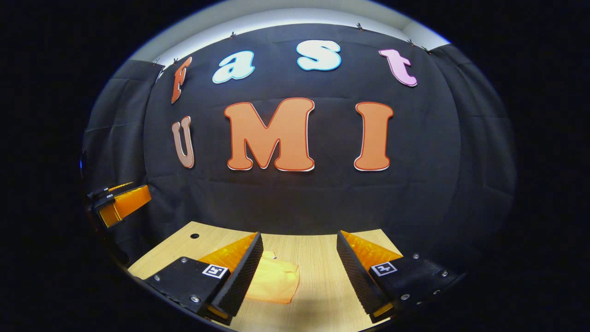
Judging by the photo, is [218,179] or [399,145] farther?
[218,179]

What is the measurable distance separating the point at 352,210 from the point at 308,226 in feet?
0.760

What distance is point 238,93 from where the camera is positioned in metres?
0.545

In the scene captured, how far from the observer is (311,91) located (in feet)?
1.691

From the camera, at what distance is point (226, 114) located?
1.860ft

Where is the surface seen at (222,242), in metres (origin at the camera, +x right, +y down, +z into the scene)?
(-0.369, 0.419, 0.599)

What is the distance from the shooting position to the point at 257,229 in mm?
716

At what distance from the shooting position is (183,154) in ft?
2.156

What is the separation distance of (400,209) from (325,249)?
0.457 meters

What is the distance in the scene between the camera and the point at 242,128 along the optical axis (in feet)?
1.883

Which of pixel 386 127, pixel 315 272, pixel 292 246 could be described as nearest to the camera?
pixel 315 272

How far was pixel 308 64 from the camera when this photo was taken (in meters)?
0.481

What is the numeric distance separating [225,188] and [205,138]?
29.9cm

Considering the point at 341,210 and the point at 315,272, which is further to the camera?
the point at 341,210

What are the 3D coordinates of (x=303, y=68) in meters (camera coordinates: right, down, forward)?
(0.031, -0.487, 0.490)

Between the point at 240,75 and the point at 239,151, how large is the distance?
1.358 feet

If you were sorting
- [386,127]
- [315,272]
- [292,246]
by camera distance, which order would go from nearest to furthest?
[315,272] → [386,127] → [292,246]

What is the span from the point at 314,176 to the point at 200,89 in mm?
802

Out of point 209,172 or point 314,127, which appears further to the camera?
point 209,172

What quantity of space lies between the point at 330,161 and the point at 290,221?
1.221ft

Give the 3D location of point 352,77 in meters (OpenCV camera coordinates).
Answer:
(0.240, -0.443, 0.481)

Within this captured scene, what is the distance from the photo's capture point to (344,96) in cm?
50.8

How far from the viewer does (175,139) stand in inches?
25.63
